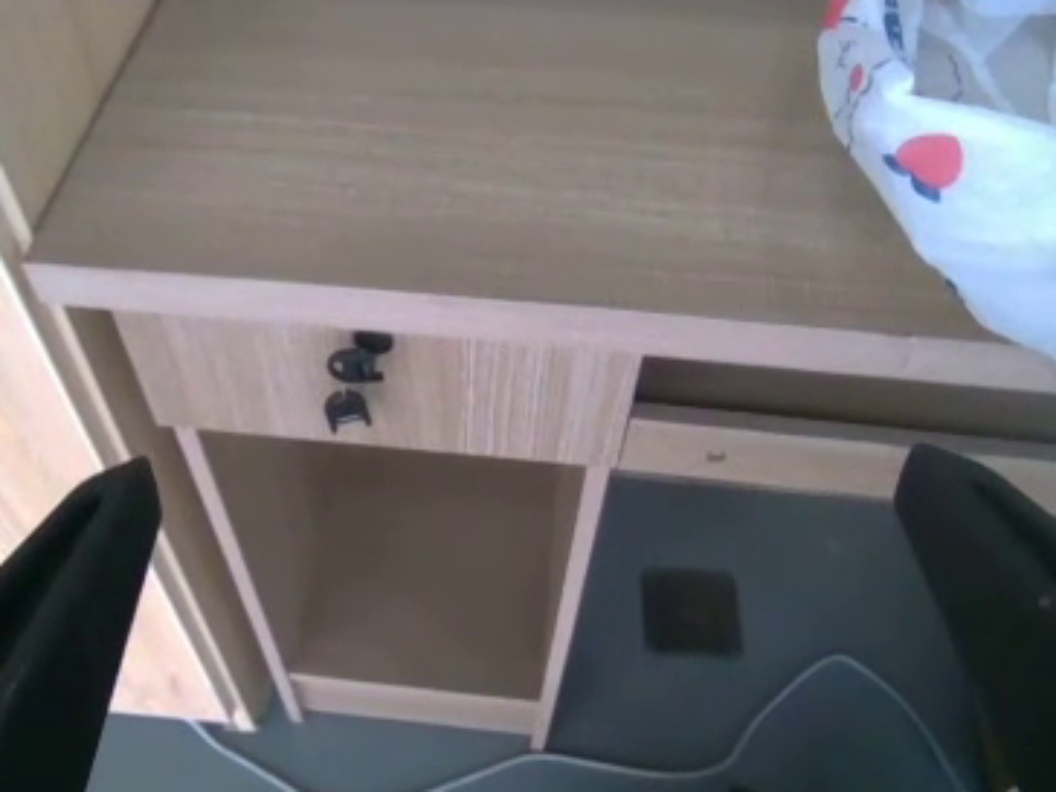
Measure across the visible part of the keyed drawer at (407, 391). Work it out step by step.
Real size ≈ 28.4 cm
Edges: (136, 367), (627, 411)
Size in pixels = √((627 − 136)² + (411 − 367)²) = 493 px
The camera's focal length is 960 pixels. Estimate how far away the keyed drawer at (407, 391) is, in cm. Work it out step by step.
Depth = focal length × real size ÷ size in pixels = 960 × 28.4 ÷ 493 = 55.3 cm
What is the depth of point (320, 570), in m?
1.011
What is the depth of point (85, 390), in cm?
57.1
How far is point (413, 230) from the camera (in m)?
0.490
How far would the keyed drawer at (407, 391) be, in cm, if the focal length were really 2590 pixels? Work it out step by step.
Depth = focal length × real size ÷ size in pixels = 2590 × 28.4 ÷ 493 = 149.2 cm
